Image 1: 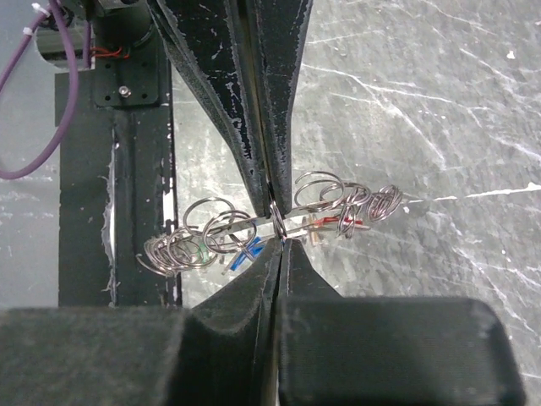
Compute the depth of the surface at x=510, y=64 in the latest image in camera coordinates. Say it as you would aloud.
forty-five centimetres
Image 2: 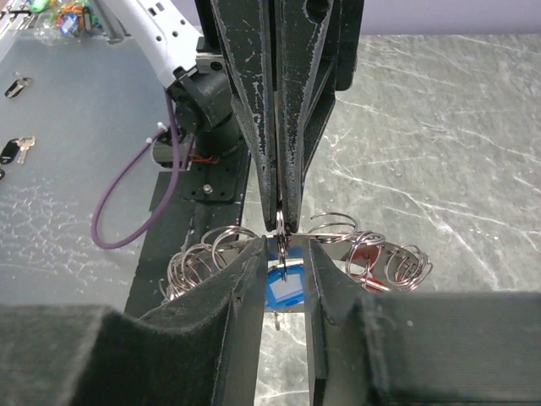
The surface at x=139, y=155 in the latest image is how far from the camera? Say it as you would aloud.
fifty-six centimetres
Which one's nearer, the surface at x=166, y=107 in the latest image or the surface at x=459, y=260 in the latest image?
the surface at x=459, y=260 in the latest image
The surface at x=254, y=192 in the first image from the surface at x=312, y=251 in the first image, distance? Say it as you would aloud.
twenty-eight centimetres
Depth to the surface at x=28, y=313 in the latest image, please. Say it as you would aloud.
four centimetres
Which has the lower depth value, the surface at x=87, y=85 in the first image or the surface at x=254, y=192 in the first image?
the surface at x=254, y=192 in the first image
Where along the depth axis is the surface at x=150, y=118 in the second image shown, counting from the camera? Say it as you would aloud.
sixty centimetres
